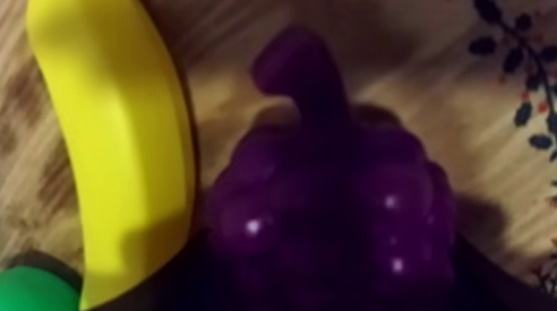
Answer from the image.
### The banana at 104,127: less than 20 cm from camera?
Yes.

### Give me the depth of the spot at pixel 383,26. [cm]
The camera is 11.5 cm from the spot at pixel 383,26.

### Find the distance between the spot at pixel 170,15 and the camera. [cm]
12.7 cm or so.

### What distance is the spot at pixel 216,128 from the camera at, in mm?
I'd estimate 141 mm.

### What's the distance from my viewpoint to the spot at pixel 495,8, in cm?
Approximately 10.3 cm.

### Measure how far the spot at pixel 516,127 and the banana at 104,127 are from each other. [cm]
Close to 11.8 cm.

